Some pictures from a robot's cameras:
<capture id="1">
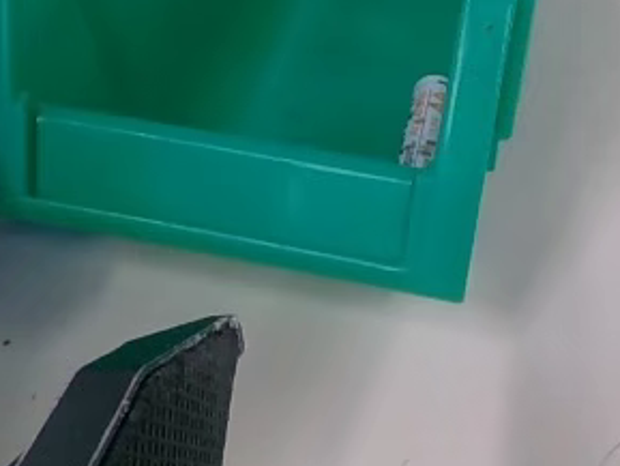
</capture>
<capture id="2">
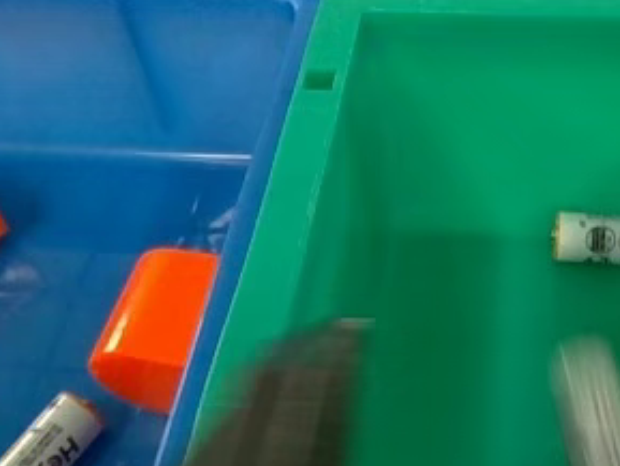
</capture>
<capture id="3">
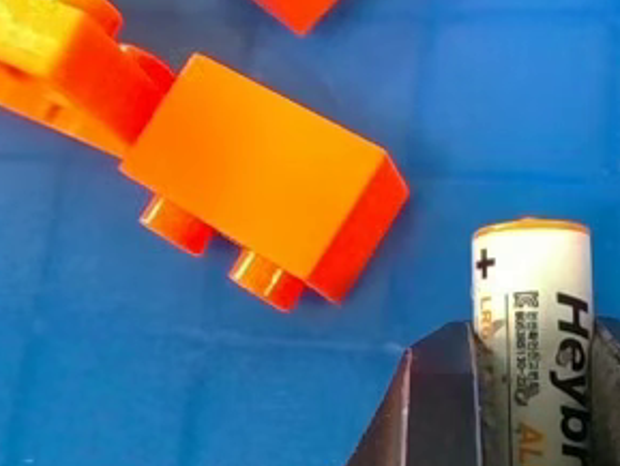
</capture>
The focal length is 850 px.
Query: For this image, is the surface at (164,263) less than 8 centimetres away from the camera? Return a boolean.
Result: False
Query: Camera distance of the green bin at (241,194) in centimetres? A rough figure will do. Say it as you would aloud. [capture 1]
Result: Twenty-one centimetres.
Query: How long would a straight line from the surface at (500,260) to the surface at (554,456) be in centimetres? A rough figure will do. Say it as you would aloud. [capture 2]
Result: Six centimetres.
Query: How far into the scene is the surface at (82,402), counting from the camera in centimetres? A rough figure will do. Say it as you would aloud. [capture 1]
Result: Seven centimetres.
